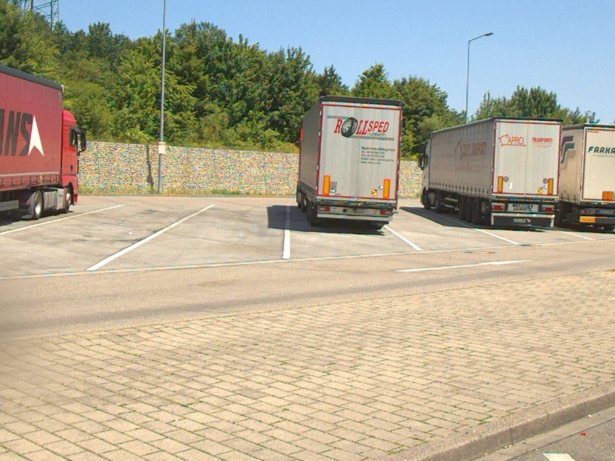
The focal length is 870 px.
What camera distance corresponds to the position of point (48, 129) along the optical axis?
26436 millimetres

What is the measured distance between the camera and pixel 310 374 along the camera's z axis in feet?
21.3

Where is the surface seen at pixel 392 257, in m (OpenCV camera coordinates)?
(1.92, 0.58, 19.55)

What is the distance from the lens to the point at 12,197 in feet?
82.9

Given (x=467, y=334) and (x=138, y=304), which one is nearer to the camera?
(x=467, y=334)

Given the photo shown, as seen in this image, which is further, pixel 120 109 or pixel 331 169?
pixel 120 109

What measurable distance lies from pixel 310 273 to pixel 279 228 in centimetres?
1212

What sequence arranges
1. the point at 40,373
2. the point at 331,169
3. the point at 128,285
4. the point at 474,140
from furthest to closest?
the point at 474,140 > the point at 331,169 > the point at 128,285 > the point at 40,373

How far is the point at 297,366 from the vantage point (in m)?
6.82

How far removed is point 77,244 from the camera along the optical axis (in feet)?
64.2

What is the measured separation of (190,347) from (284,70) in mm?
54457

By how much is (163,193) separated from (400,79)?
3187 centimetres

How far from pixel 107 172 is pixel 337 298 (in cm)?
3631

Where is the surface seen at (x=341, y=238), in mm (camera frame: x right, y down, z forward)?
(972, 206, 24907)

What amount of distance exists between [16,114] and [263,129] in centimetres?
3607

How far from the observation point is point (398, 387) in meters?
6.30

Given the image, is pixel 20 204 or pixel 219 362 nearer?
pixel 219 362

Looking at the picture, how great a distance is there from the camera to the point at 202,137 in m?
54.7

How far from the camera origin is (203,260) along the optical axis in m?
17.8

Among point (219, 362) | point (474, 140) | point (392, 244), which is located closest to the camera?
point (219, 362)

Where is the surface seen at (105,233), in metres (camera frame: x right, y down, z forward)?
(-5.37, 0.06, 23.00)

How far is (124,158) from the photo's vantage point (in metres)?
47.1

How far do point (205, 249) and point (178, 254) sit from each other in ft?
4.69
